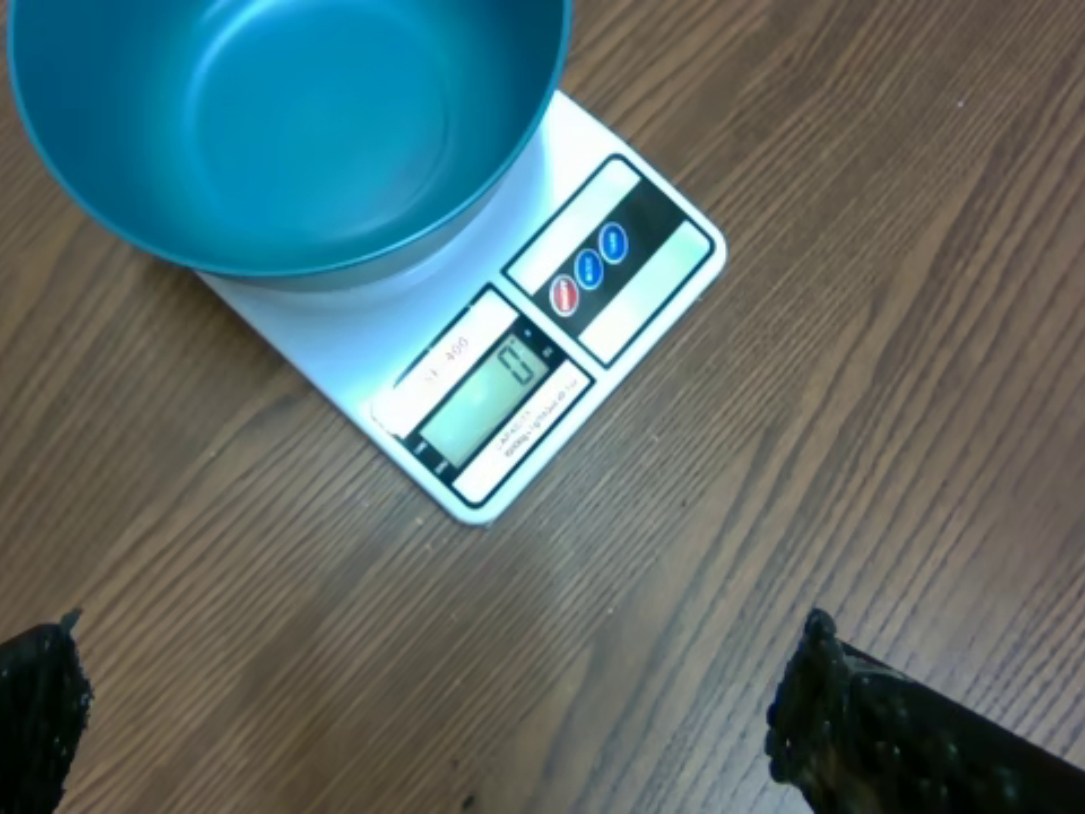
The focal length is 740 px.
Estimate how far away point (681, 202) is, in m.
0.289
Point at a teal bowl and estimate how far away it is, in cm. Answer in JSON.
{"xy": [276, 134], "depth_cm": 28.2}
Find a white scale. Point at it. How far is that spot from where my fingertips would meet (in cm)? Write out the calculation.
Where the fingertips would meet: at (436, 668), depth: about 9.5 cm
White scale: at (469, 353), depth: about 27.9 cm
Ahead = object depth - fingertip depth = 27.9 - 9.5 = 18.4 cm
Right of the fingertips: about 1.1 cm
Down from the fingertips: about -5.5 cm
Distance = sqrt(ahead^2 + right^2 + down^2) = sqrt(18.4^2 + 1.1^2 + (-5.5)^2) = 19.2 cm
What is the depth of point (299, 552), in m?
0.288
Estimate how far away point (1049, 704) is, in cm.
26.7
